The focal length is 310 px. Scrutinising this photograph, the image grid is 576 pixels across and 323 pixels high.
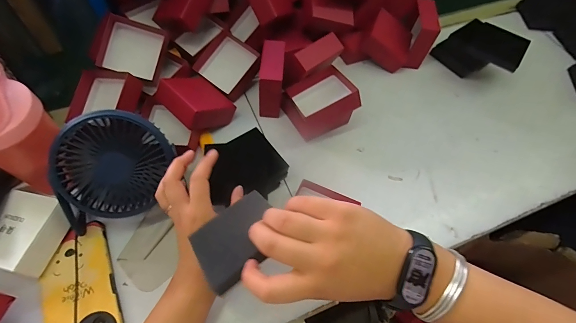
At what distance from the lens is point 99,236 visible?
0.397 metres

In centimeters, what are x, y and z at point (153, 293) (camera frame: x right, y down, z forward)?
(-16.6, 16.3, 37.3)

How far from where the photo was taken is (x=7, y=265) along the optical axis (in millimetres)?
332

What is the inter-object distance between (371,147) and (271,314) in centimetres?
29.8

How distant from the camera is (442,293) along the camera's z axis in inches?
8.92

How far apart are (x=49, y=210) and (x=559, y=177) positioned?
2.417 ft

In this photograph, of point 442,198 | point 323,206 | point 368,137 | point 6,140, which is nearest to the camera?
point 323,206

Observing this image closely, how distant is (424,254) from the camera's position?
229 millimetres

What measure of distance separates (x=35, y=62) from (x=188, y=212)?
0.389m

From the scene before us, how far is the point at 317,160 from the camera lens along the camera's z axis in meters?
0.490

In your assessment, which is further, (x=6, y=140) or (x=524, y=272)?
(x=524, y=272)

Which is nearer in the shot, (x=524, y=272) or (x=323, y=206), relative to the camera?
(x=323, y=206)

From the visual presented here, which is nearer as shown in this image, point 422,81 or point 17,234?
point 17,234

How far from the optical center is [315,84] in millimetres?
519

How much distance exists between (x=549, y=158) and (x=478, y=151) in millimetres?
114

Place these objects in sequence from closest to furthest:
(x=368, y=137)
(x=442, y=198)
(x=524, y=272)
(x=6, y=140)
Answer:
(x=6, y=140) → (x=442, y=198) → (x=368, y=137) → (x=524, y=272)

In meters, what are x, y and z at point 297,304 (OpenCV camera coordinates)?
(0.012, 0.178, 0.379)

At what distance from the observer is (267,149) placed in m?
0.444

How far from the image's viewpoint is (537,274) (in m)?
0.705

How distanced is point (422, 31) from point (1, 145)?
2.036 ft

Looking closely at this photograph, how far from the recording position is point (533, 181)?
19.75 inches

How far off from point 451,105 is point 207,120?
434mm

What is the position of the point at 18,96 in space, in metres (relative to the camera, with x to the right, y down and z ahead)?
(-0.291, -0.070, 0.328)
